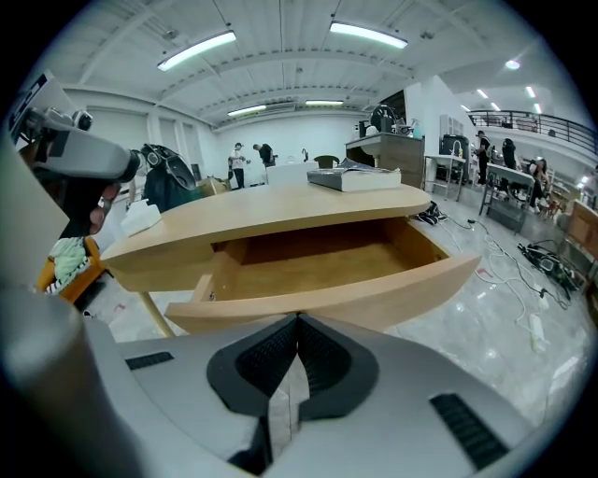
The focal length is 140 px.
Based on this photo, what's the distance between the surface at <318, 144> and the surface at <183, 157>?
14.2 feet
I'd like the distance from the camera to the drawer at pixel <327, 265>.
0.8 feet
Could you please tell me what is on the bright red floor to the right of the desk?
The floor there is actually pale grey or white rather than bright red, and there are dark and light cables lying on it.
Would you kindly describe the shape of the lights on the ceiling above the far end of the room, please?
They are long, straight and narrow, like tubes or strips.
How far is the drawer at pixel <327, 265> located from the surface at <342, 144>?
19.4 feet
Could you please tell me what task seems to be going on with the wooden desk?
Opening or closing a drawer
